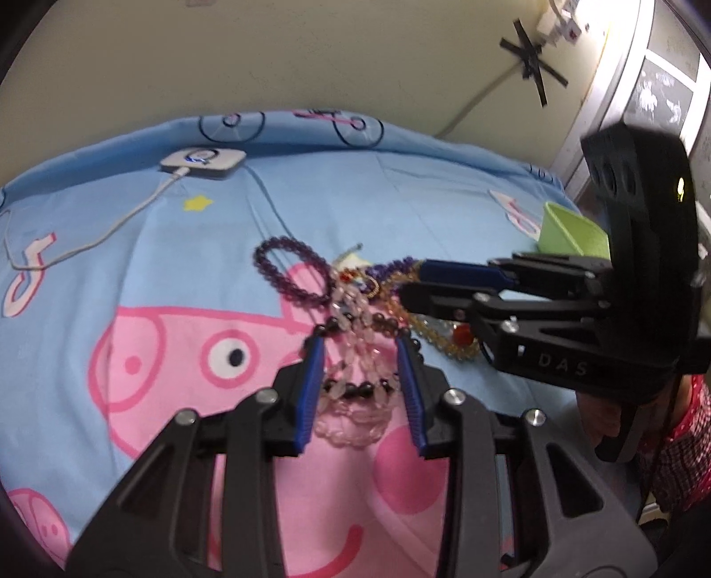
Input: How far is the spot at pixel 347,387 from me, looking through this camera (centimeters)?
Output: 13.6 cm
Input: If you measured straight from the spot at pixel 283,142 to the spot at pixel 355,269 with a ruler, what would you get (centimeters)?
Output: 20.0 cm
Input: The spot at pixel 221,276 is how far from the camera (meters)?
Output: 0.168 m
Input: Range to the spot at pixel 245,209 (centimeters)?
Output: 21.8 cm
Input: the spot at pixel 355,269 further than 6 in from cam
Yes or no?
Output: yes
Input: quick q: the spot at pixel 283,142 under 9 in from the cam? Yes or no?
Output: no
